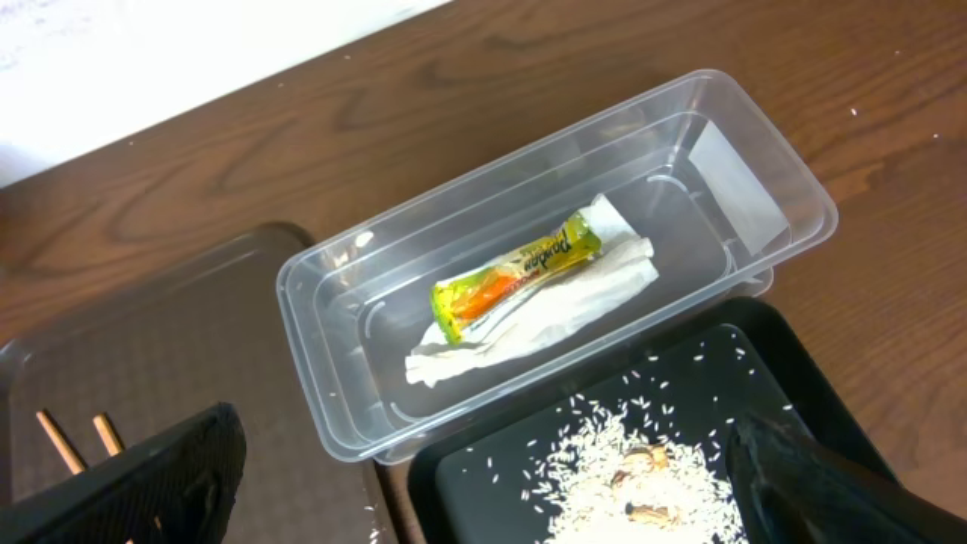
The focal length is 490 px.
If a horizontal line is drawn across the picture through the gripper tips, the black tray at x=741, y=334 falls above it.
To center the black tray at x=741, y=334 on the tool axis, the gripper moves 18.8 centimeters right and 11.9 centimeters down.
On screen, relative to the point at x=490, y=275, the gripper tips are lower.
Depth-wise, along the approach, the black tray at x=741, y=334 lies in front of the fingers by 23.2 centimeters.
